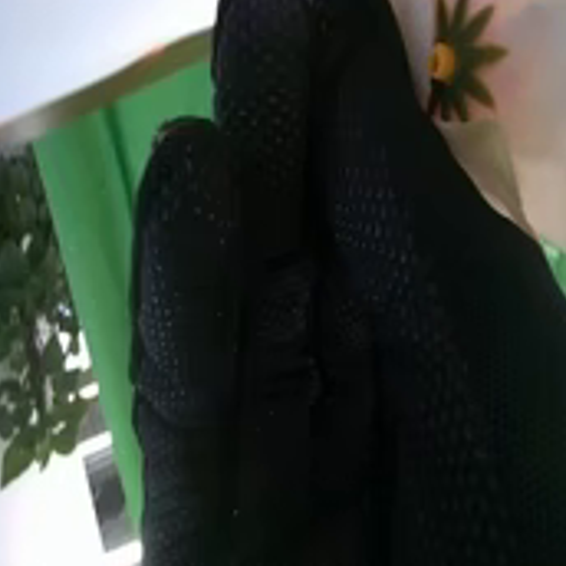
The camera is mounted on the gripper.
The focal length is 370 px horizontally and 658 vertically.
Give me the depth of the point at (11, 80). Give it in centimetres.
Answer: Around 29.8 centimetres.
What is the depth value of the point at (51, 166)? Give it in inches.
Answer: About 47.4 inches from the camera.
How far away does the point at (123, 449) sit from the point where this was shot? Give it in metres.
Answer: Around 1.306 metres.
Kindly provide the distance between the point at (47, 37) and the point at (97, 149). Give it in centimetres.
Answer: Around 108.1 centimetres, point to point.
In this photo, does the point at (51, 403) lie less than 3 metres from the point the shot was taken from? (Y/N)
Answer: Y
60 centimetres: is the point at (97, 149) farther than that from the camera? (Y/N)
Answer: Y
